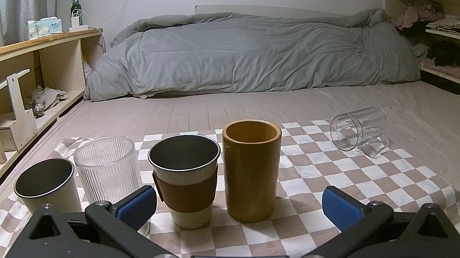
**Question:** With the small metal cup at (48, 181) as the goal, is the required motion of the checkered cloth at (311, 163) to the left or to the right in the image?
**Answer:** Left.

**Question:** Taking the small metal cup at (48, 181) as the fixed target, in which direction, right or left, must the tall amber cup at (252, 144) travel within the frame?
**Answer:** Left.

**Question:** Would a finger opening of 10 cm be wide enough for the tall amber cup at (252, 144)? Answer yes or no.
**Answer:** Yes.

